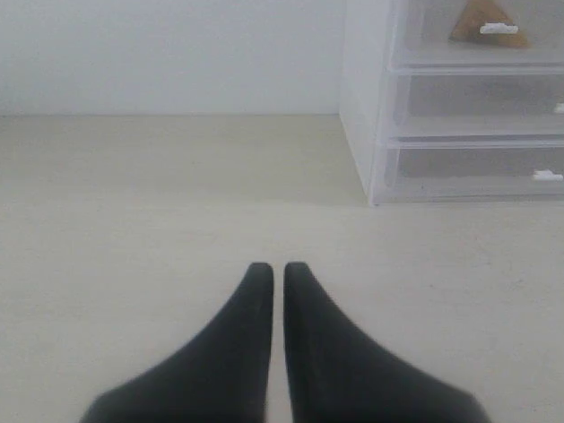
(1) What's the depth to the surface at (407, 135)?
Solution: It's 41.6cm away.
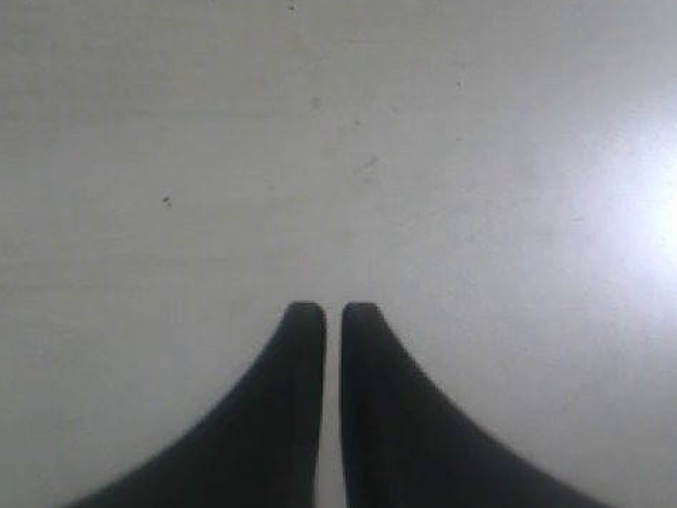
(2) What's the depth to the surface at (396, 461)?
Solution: It's 7.1cm away.
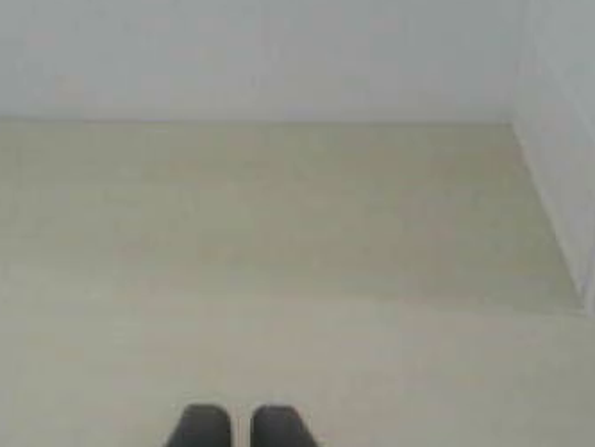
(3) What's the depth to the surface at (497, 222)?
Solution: It's 54.2cm away.
